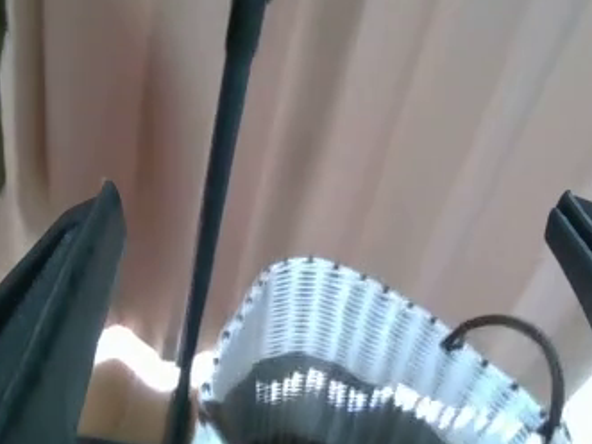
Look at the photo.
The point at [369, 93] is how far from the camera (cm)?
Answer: 82 cm.
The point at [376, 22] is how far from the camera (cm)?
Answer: 76 cm.
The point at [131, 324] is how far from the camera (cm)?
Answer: 106 cm.
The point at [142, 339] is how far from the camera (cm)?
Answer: 107 cm.
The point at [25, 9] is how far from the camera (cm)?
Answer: 67 cm.
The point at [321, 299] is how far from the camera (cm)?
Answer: 73 cm.
